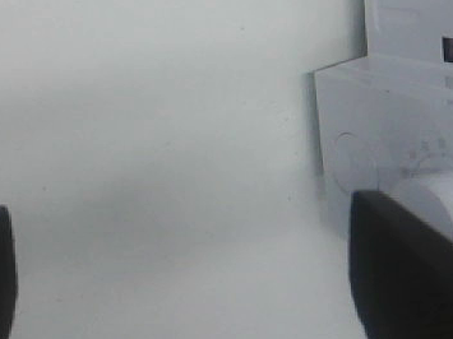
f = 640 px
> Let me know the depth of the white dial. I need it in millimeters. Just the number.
246
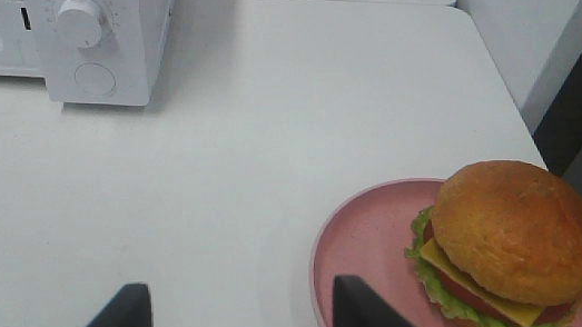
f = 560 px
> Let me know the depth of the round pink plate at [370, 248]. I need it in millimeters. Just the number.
424
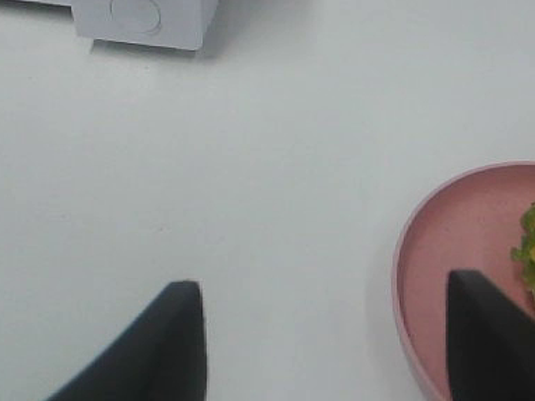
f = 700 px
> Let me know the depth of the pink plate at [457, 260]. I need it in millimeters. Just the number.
419
